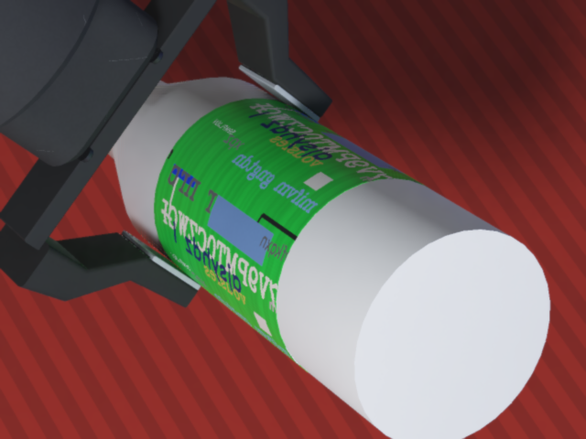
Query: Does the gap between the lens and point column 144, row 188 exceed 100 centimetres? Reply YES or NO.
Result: NO
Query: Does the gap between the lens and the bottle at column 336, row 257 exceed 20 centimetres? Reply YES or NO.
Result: YES
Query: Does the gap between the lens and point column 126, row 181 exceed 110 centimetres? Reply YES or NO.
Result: NO
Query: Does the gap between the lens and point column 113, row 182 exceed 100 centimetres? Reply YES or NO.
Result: NO
